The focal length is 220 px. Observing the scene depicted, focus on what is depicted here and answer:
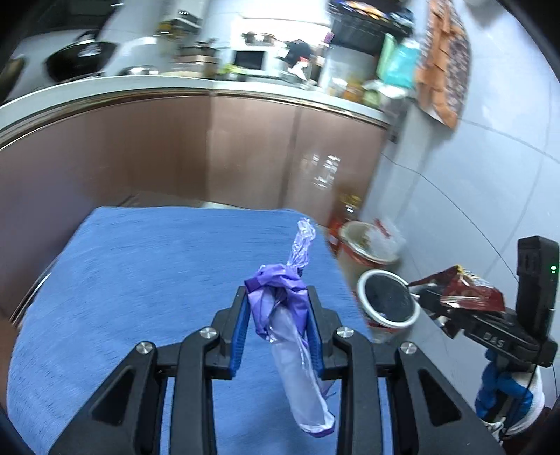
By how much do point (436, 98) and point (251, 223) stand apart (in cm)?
83.3

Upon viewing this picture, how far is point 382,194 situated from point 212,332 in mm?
1001

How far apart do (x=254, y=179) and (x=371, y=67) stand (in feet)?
3.940

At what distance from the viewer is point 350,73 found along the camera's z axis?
1138 mm

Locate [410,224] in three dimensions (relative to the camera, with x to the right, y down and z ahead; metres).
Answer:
(0.596, -0.050, 0.833)

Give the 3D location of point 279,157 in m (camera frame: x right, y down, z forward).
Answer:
(0.009, -0.402, 1.061)

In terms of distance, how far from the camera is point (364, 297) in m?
0.617

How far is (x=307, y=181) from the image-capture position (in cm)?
111.0

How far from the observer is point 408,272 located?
771 millimetres

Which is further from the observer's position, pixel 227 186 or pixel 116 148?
pixel 227 186

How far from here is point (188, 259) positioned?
36.5 centimetres

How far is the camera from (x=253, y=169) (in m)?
1.116

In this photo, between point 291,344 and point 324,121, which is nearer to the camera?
point 291,344

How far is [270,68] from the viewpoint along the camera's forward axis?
1172mm

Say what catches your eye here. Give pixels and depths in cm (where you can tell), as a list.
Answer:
- crumpled purple plastic bag [280,298]: 10.5 cm
- red snack wrapper [462,289]

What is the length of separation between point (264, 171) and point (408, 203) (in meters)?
0.757

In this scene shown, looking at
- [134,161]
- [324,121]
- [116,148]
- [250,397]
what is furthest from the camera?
[324,121]

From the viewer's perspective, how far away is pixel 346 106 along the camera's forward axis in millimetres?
850
